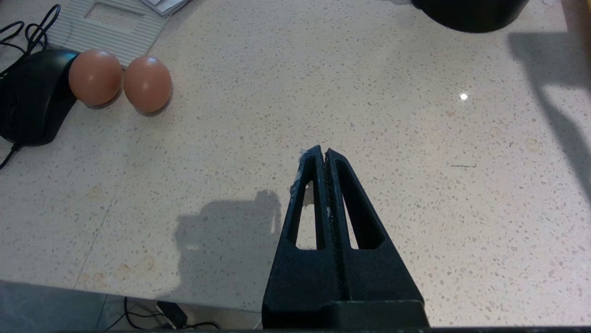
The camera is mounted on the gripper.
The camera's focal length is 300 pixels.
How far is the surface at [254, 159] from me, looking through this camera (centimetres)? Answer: Approx. 30.2 cm.
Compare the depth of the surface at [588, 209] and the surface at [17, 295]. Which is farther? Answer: The surface at [17, 295].
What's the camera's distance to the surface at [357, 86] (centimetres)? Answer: Approx. 33.3 cm.
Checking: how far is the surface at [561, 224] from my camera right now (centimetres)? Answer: Approx. 27.6 cm.
